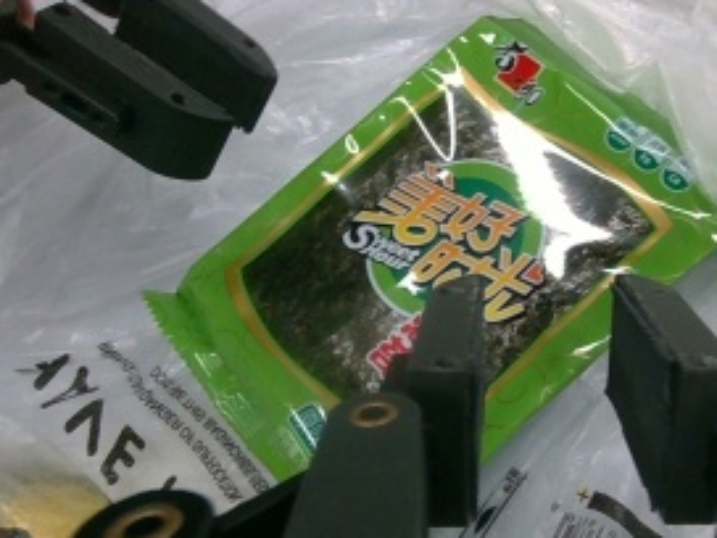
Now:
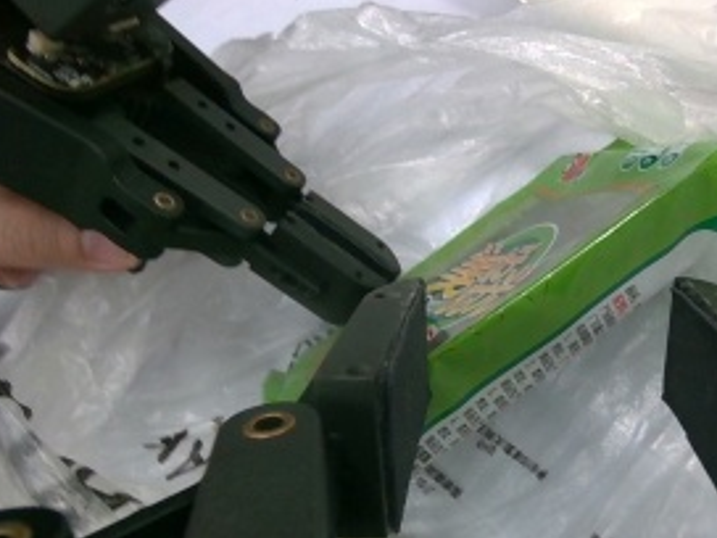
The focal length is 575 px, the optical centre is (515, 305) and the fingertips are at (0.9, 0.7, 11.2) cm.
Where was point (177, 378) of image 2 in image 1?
[65, 293]
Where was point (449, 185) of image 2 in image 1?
[381, 90]
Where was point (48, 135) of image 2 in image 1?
out of view
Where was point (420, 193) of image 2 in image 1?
[349, 98]
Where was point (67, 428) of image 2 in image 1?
out of view
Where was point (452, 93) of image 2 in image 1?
out of view
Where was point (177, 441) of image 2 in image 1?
[58, 366]
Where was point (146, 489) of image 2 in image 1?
[12, 419]
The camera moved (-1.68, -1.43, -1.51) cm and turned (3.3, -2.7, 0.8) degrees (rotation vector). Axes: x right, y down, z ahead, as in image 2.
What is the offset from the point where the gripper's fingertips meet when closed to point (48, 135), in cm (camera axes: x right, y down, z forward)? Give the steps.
In image 1: out of view, so can't triangulate
Depth by eye ≈ 13.7 cm
Right of the camera = (x − centre x) × depth / focal length = (48 − 515) × 13.7 / 575 = -11.1 cm
Down from the camera = (y − centre y) × depth / focal length = (135 − 305) × 13.7 / 575 = -4.1 cm
From the fingertips = (right, down, depth) − fingertips = (-11.1, -4.1, 13.7) − (0.9, 0.7, 11.2) = (-12.0, -4.8, 2.5) cm
If I closed now, would that point be between the fingertips? no
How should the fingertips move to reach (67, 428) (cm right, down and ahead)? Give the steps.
In image 1: out of view, so can't triangulate
Depth by eye ≈ 21.2 cm
Right of the camera ≈ -16.7 cm
Down from the camera ≈ 4.6 cm
From the fingertips = (right, down, depth) − fingertips = (-16.7, 4.6, 21.2) − (0.9, 0.7, 11.2) = (-17.6, 3.9, 10.0) cm
If I closed now, would that point be between the fingertips? no
